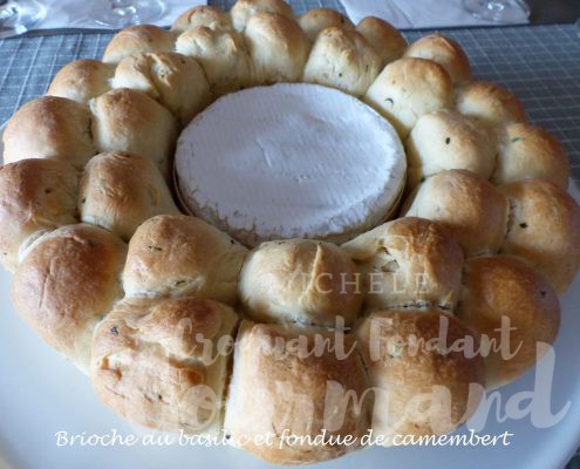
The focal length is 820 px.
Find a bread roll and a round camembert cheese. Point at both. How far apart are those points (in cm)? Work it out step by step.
Bread roll: at (69, 286), depth ~ 31.7 cm
Round camembert cheese: at (291, 165), depth ~ 39.2 cm
Offset in the image plane ~ 10.1 cm
Depth offset = 39.2 - 31.7 = 7.5 cm
Total distance = sqrt(offset in the image plane**2 + depth offset**2) = sqrt(10.1**2 + 7.5**2) = 12.6 cm
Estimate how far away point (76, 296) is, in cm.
31.6
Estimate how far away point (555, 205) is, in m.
0.35
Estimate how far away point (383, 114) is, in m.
0.43
